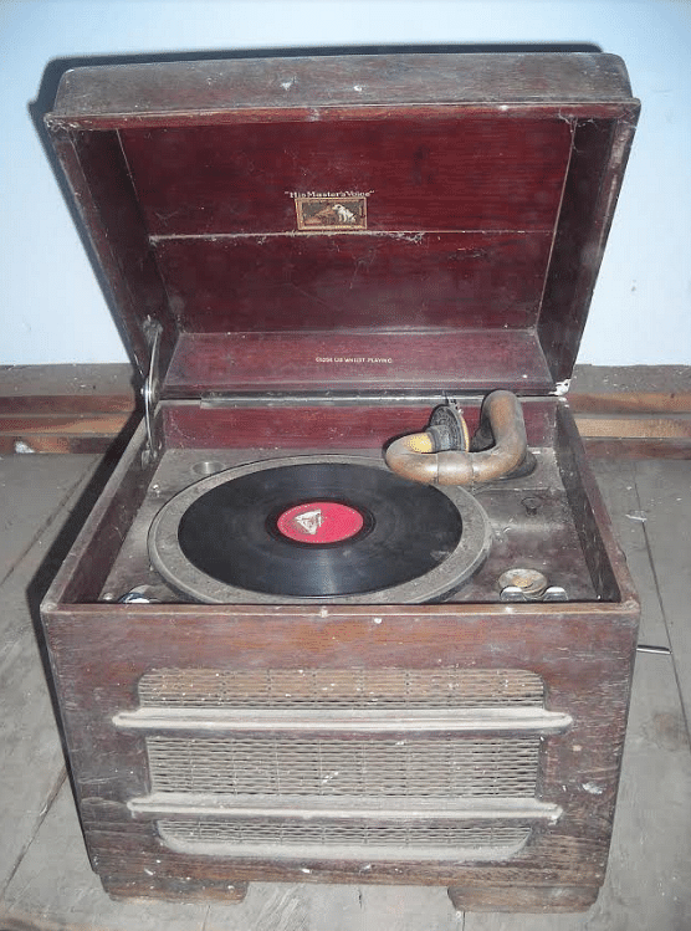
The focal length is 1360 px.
> Need the red record label near (320, 522)'s length. In cm, please.
7.4cm
> How long is the open lid near (349, 213) from one end to the other? In cm, please.
45.8cm
> What would a ruler say the speaker grille near (338, 762) is, lengthwise? In cm, please.
29.8cm
> If I'm looking through this camera, how far away is the open lid near (349, 213)? In cm, please.
119.9cm
